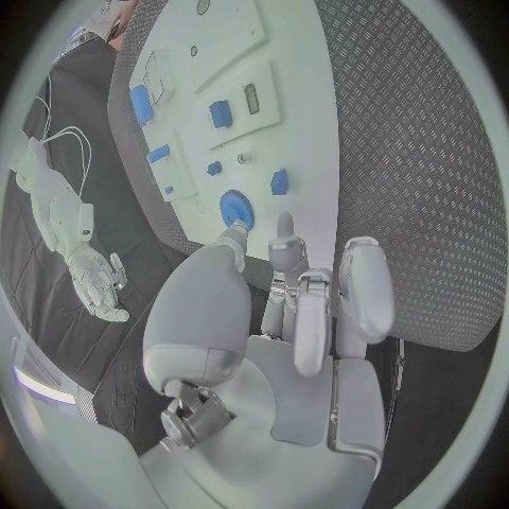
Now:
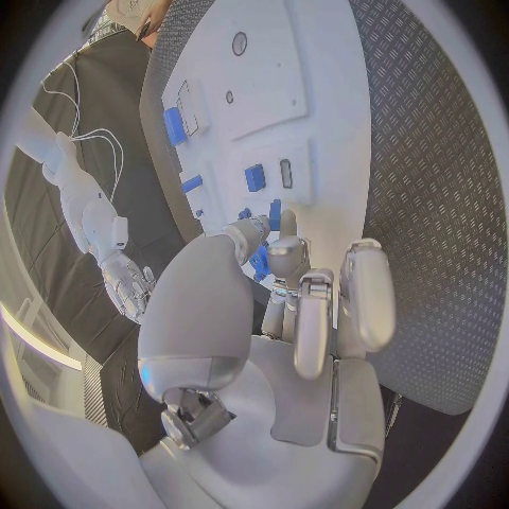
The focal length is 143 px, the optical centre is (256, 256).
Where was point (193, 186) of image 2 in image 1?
[159, 156]
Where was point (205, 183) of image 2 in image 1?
[172, 153]
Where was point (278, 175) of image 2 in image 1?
[244, 104]
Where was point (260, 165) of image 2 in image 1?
[225, 102]
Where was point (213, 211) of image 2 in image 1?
[183, 184]
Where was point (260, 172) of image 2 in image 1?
[226, 108]
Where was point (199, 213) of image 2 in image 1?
[169, 191]
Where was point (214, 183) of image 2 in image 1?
[182, 148]
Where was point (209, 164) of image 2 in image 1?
[176, 130]
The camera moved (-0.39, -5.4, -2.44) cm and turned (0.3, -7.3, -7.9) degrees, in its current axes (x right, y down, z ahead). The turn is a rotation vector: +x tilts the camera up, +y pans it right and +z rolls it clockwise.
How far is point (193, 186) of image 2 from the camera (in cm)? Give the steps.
In image 1: (159, 156)
Lens distortion: too large to triangulate
Depth ≈ 23.0 cm
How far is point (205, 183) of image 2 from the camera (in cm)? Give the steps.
In image 1: (172, 153)
Lens distortion: too large to triangulate
Depth ≈ 24.0 cm
